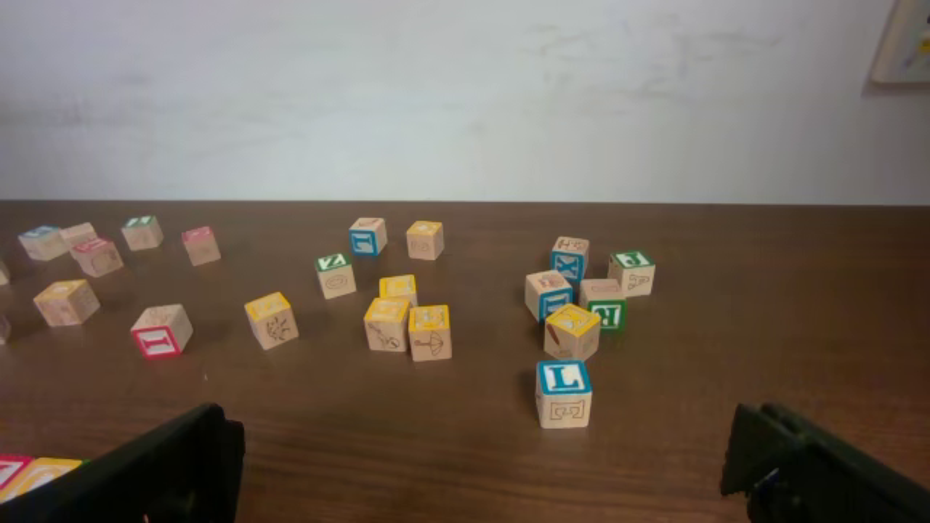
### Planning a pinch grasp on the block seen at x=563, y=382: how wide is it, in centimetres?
3.3 cm

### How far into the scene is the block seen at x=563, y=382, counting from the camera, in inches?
11.7 in

